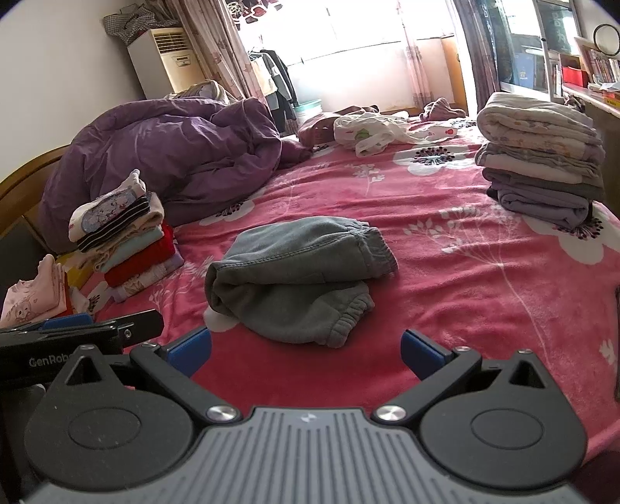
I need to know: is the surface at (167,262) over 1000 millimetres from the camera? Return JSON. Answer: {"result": false}
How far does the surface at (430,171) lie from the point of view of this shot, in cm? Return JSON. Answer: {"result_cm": 61.2}
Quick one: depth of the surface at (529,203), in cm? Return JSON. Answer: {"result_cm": 38.5}
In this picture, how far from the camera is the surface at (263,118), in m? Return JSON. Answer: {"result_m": 0.860}
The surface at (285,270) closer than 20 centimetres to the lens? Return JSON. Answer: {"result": false}
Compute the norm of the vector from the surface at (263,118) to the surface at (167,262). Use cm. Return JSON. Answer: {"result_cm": 56.4}
